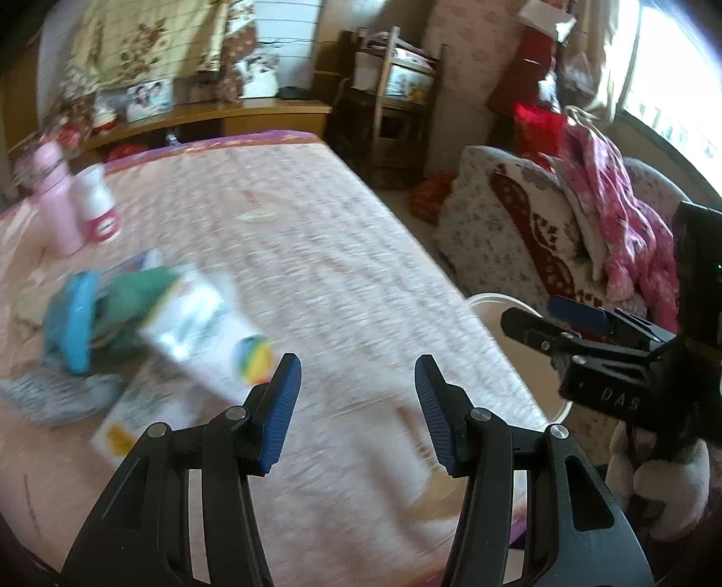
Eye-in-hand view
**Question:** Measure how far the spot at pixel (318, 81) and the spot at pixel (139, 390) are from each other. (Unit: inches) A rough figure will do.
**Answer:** 69

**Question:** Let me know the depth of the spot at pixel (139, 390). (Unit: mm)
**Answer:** 135

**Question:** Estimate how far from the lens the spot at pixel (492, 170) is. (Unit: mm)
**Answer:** 719

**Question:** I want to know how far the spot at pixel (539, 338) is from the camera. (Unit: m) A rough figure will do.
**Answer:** 0.13

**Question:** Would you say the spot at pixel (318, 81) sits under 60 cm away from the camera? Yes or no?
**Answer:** no

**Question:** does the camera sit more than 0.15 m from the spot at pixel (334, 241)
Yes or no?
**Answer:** yes

